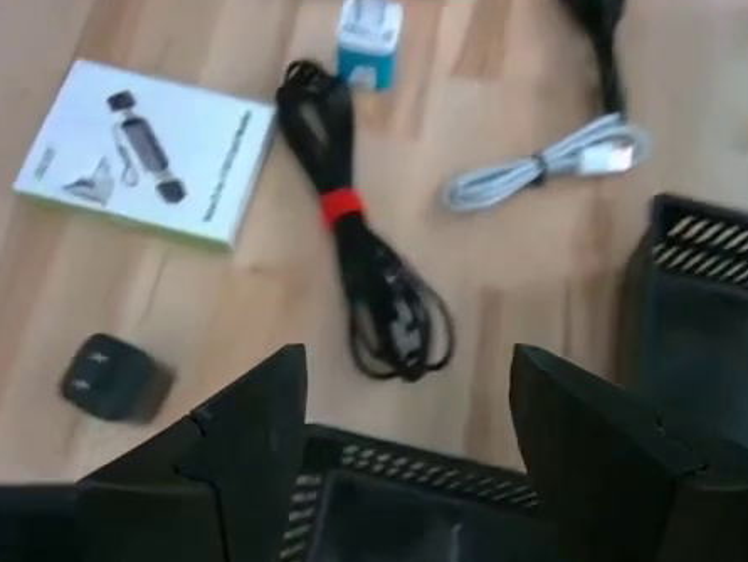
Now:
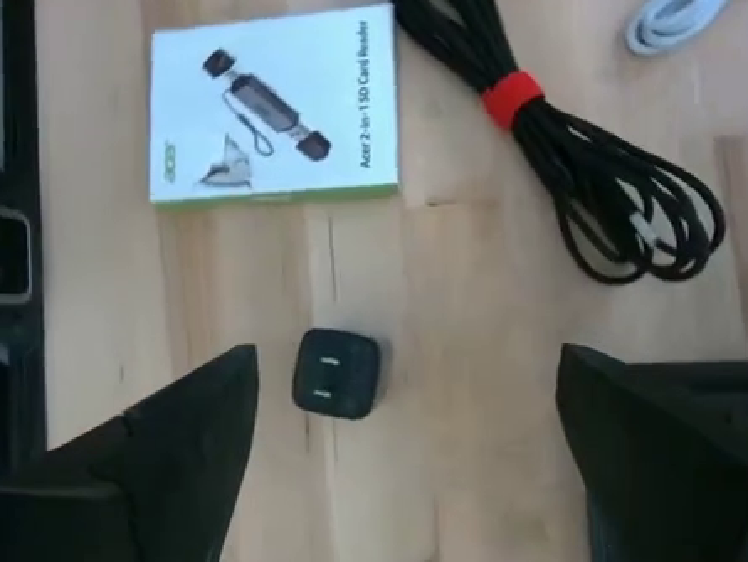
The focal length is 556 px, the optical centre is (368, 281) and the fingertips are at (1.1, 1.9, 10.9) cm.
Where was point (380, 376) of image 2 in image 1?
[146, 392]
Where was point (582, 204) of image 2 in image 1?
[366, 306]
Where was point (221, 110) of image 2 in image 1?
[107, 136]
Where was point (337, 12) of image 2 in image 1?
[232, 99]
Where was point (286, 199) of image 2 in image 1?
[135, 225]
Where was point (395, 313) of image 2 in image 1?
[190, 350]
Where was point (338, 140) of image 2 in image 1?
[193, 193]
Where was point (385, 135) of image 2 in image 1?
[232, 202]
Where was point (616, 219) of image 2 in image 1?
[382, 324]
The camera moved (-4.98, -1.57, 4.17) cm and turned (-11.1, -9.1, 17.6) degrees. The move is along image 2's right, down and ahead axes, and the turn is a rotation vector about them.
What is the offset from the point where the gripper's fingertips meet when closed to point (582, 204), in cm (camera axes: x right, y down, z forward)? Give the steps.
Same point in image 1: (366, 306)
Lens distortion: small
Without the rotation = (366, 306) rotated by (11.1, 9.1, -17.6) degrees = (445, 184)
Disparity in x = 445 - 582 = -137 px
Pixels from centre = 445 - 368 = 77 px
Depth = (focal length · move right - pixels from centre · move ahead) / disparity = (556 · (-4.98) - 77 · 4.17) / (-137) = (-2768.88 - 321.09) / (-137) = -3089.97 / (-137) = 22.6 cm
Right of the camera = (x - centre x) · depth / focal length = (582 - 368) · 22.6 / 556 = 8.7 cm
Down from the camera = (y - centre y) · depth / focal length = (204 - 281) · 22.6 / 556 = -3.1 cm
From the fingertips = (right, down, depth) - fingertips = (8.7, -3.1, 22.6) - (1.1, 1.9, 10.9) = (7.6, -5.0, 11.7) cm
Between the fingers? no
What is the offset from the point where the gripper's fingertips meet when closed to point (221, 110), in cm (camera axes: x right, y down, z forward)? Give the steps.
Same point in image 1: (107, 136)
Lens distortion: small
Without the rotation = (107, 136) rotated by (11.1, 9.1, -17.6) degrees = (149, 103)
Disparity in x = 149 - 221 = -72 px
Pixels from centre = 149 - 368 = -219 px
Depth = (focal length · move right - pixels from centre · move ahead) / disparity = (556 · (-4.98) - (-219) · 4.17) / (-72) = (-2768.88 - (-913.23)) / (-72) = -1855.65 / (-72) = 25.8 cm
Right of the camera = (x - centre x) · depth / focal length = (221 - 368) · 25.8 / 556 = -6.8 cm
Down from the camera = (y - centre y) · depth / focal length = (110 - 281) · 25.8 / 556 = -7.9 cm
From the fingertips = (right, down, depth) - fingertips = (-6.8, -7.9, 25.8) - (1.1, 1.9, 10.9) = (-7.9, -9.8, 14.9) cm
Between the fingers? no
